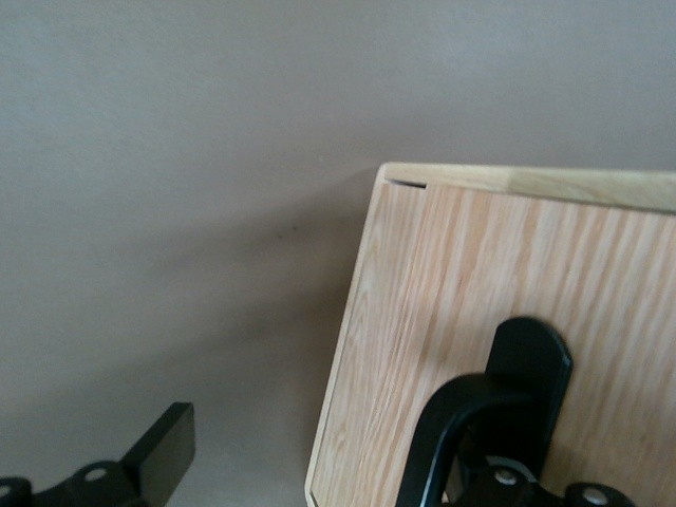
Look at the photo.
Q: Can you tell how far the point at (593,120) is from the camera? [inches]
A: 17.0
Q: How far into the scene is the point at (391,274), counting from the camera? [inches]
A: 11.9
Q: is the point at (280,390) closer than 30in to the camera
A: Yes.
